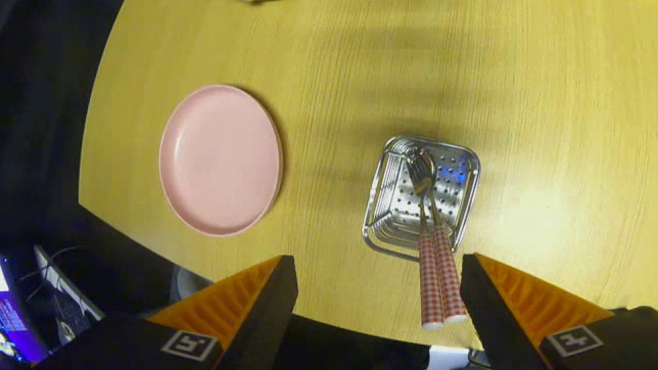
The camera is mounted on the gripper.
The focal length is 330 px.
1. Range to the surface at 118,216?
The distance between the lens and the surface at 118,216 is 54.9 cm.
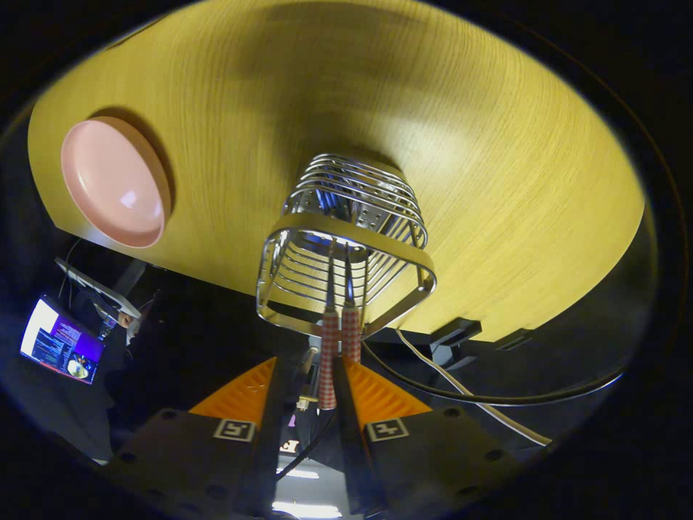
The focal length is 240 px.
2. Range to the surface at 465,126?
The distance between the lens and the surface at 465,126 is 11.8 cm.
